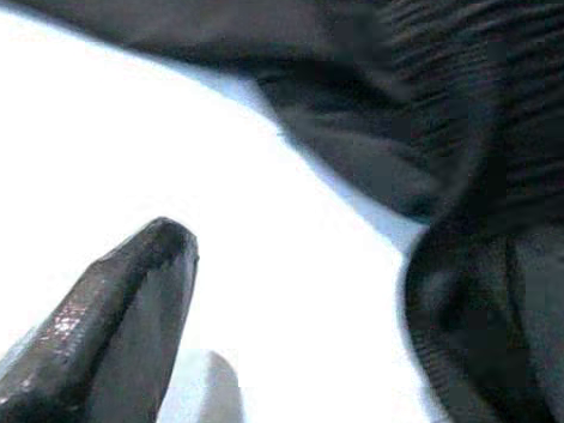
- Determine whether the point at (x=241, y=356) or the point at (x=82, y=179) is closer to the camera.
- the point at (x=241, y=356)
- How far apart are the point at (x=241, y=356) and the point at (x=254, y=52) in real space, point to point, in meters? Round it.
- 0.11 metres
- Would you say the point at (x=254, y=52) sits under 0.07 metres away from the camera? Write 1 for yes and 0 for no.
- 0
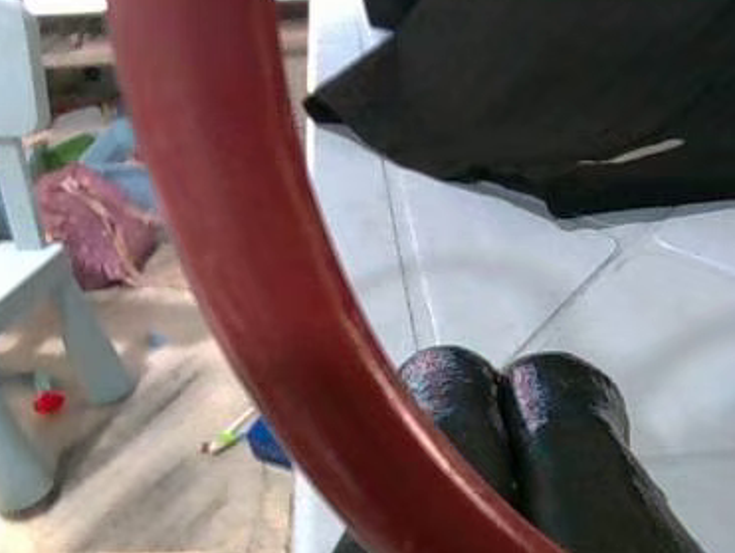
- Determine whether the point at (x=541, y=6) or the point at (x=529, y=419) is closer to the camera.
- the point at (x=529, y=419)
- How far apart are the point at (x=541, y=6) and the point at (x=232, y=490) in real space, point to point, in meters? Round it.
- 0.99 metres
- Would you say the point at (x=210, y=546) sits under 0.6 metres away from the camera? Write 1 for yes and 0 for no.
- 0
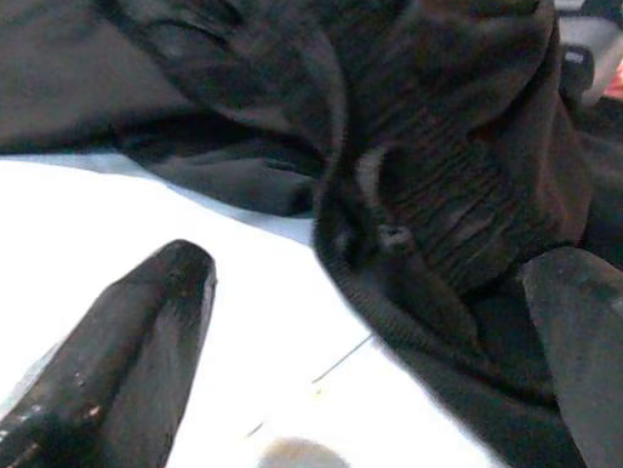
- Determine whether the point at (x=146, y=310) or the point at (x=324, y=277) is closer to the camera.
- the point at (x=146, y=310)
- How far apart are the point at (x=241, y=34) and the point at (x=243, y=240) in real space, point to point, in meters? Round it.
- 0.07 metres
- Would you say the point at (x=78, y=137) sits under 0.1 metres away from the camera? Write 1 for yes and 0 for no.
- 0
